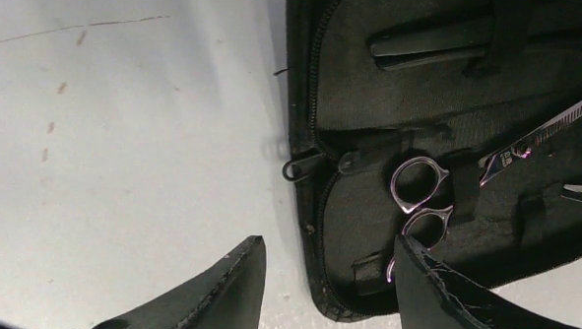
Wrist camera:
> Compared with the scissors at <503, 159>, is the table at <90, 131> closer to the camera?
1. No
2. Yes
2. Yes
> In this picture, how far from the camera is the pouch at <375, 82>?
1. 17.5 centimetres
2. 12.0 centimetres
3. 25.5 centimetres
1. 17.5 centimetres
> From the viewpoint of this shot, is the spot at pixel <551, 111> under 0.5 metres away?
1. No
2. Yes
2. Yes
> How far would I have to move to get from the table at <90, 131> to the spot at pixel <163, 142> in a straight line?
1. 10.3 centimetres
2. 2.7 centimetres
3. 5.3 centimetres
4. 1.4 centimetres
2. 2.7 centimetres
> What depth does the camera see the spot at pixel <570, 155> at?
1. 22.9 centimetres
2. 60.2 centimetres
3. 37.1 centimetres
1. 22.9 centimetres
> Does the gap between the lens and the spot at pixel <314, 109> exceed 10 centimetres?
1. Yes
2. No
1. Yes
